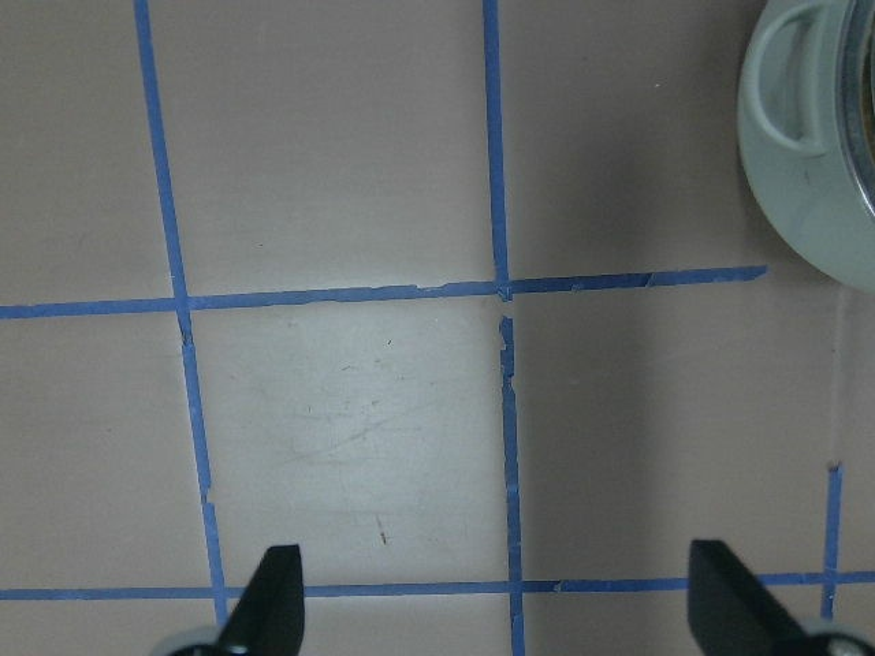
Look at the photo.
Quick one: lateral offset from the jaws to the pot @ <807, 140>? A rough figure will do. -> Right 17 cm.
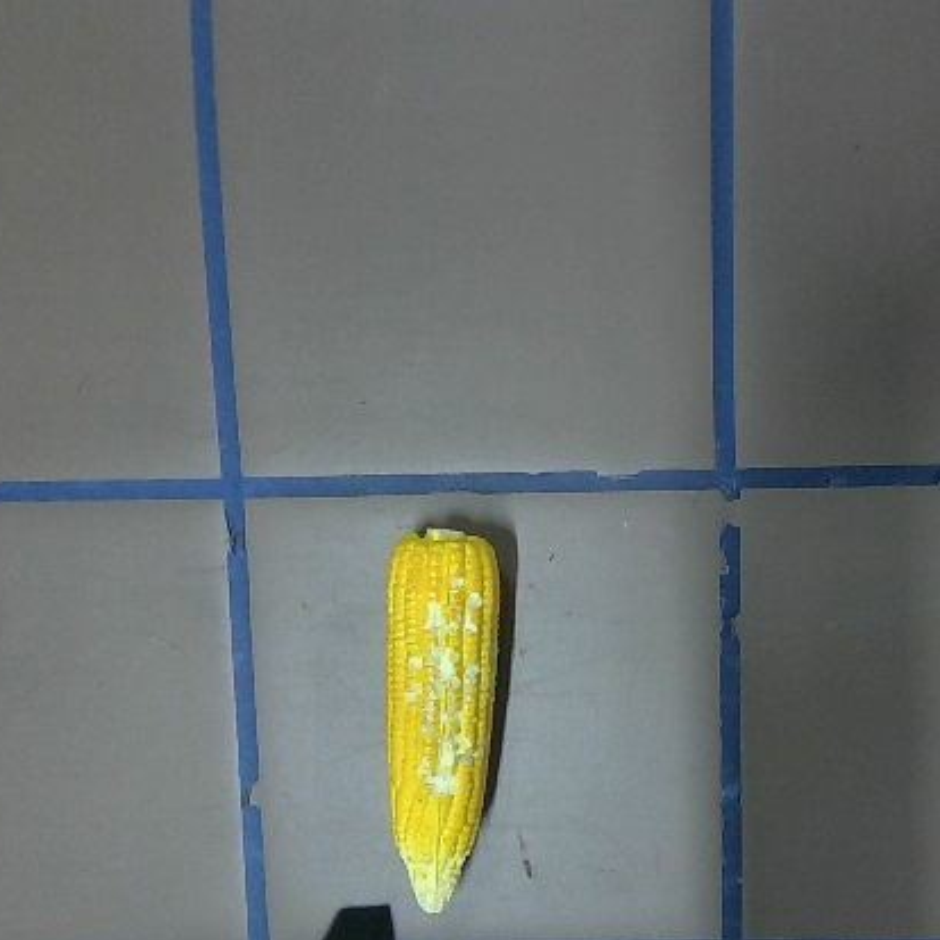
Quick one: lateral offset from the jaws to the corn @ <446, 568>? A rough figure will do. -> Left 9 cm.
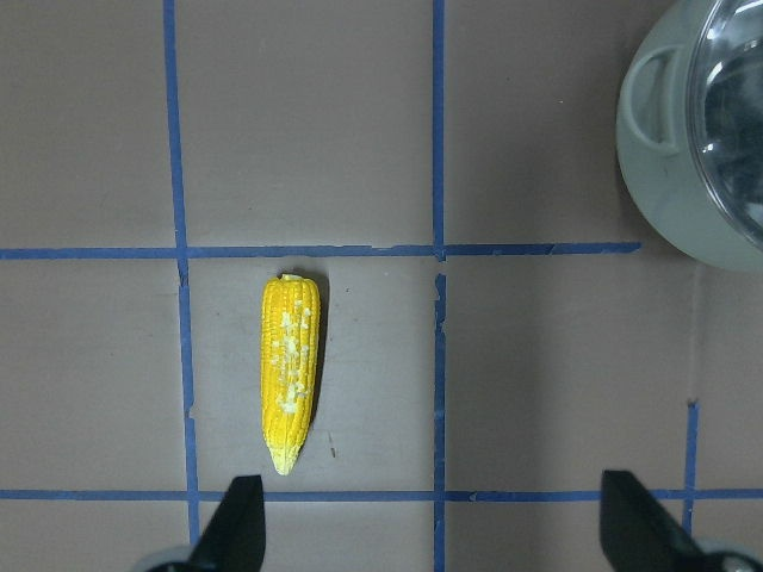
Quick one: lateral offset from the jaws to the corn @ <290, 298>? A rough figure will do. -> Left 9 cm.
